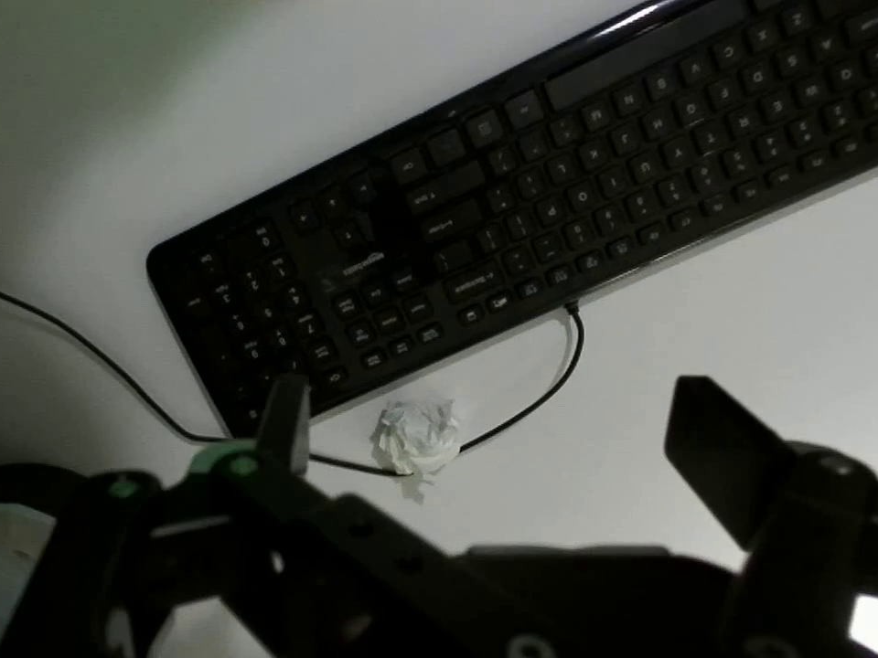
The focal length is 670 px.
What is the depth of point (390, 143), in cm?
38.8
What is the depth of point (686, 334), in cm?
42.4
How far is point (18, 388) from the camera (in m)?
0.44
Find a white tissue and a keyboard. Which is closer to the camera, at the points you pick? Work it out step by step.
White tissue: pixel (420, 426), depth: about 42.0 cm
Keyboard: pixel (721, 103), depth: about 37.0 cm
Depths: 37.0 < 42.0
Closer: keyboard
